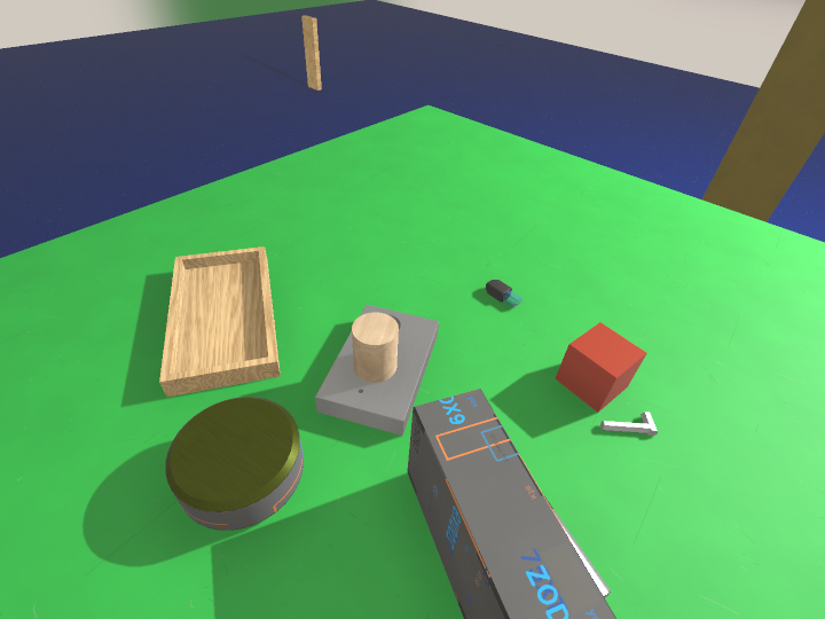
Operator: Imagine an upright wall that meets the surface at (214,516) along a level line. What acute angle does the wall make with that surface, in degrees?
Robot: 1
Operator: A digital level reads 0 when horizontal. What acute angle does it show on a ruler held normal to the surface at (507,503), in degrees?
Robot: 90
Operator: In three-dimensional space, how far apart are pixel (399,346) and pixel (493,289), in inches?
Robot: 5.3
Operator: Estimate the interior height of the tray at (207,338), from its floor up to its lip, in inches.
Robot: 0.5
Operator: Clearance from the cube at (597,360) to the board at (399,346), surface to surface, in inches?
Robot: 4.4
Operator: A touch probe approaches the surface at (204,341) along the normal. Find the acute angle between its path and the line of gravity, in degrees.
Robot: 0
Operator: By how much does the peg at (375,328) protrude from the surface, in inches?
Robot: 1.7
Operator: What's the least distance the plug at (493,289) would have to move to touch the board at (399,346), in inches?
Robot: 3.3
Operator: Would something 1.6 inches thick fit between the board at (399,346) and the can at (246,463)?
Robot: Nope.
